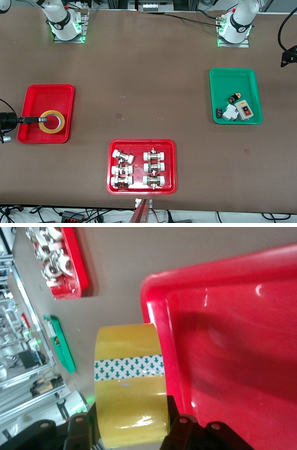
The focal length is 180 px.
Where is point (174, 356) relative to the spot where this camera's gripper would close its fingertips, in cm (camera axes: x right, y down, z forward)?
(4.8, -3.4, 10.6)

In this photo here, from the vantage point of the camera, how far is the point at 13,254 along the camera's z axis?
1.304 metres

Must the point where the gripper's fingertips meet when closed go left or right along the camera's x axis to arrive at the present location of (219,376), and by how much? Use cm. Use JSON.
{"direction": "right", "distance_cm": 9.7}

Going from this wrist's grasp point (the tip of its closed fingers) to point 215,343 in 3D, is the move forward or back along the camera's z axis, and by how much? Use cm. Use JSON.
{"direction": "forward", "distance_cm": 4.3}

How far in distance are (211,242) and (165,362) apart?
16.6 centimetres

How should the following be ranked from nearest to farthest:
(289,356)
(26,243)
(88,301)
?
(289,356) → (88,301) → (26,243)

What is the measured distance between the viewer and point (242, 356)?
186 millimetres

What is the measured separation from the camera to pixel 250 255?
12.8 cm

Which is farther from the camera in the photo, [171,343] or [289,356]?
[171,343]

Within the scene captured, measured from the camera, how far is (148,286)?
217 millimetres

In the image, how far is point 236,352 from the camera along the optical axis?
7.53 inches

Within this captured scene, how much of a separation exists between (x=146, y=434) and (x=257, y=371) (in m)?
0.127

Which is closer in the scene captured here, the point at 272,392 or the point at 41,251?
the point at 272,392

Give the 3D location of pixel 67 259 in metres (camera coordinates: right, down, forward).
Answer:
(-0.179, -0.173, 0.389)

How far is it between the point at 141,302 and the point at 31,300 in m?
1.563

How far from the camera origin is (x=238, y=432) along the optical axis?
228 mm

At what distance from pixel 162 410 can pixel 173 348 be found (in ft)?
0.480

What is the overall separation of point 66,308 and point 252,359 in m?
0.662

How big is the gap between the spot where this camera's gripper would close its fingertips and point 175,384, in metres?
0.133

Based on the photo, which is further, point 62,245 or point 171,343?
point 62,245

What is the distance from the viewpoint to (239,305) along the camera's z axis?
17.0cm

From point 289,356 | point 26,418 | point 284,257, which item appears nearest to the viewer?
point 284,257

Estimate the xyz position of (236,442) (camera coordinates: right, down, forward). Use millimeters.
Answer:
(46, 54, 94)

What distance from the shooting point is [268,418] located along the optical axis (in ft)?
0.620

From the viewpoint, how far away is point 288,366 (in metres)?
0.156

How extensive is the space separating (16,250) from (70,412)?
1.055 metres

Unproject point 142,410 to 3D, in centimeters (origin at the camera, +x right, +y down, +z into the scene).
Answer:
(-0.5, 5.0, 12.6)
